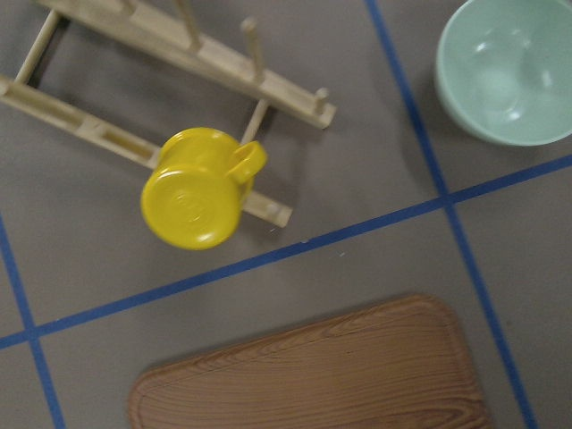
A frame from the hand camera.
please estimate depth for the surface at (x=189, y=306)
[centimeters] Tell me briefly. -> Looks like 37.7 cm.
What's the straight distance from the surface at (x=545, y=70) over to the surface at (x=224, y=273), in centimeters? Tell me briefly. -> approx 33.7 cm
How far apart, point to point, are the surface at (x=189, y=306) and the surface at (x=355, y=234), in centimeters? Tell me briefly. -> Best guess: 16.4 cm.
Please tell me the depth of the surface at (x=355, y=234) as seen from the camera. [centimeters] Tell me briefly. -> Approximately 37.9 cm.
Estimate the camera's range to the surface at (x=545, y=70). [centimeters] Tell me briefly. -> About 36.3 cm.
